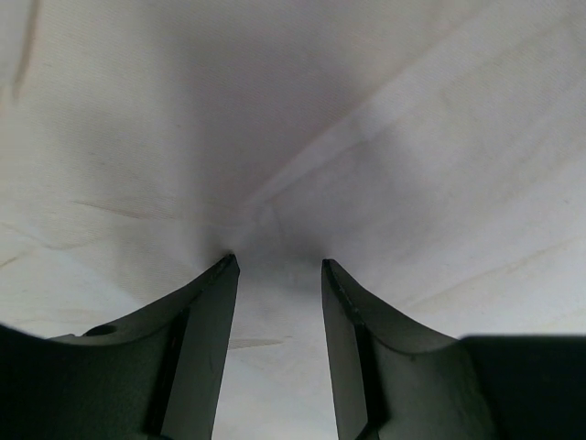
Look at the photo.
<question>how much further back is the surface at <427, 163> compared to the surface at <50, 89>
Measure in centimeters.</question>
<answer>2.4 centimetres</answer>
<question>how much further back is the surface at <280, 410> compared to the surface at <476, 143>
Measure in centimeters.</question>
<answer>10.3 centimetres</answer>
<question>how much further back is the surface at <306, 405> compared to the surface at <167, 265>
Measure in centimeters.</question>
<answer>8.0 centimetres</answer>
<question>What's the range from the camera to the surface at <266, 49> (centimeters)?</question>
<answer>10.4 centimetres</answer>
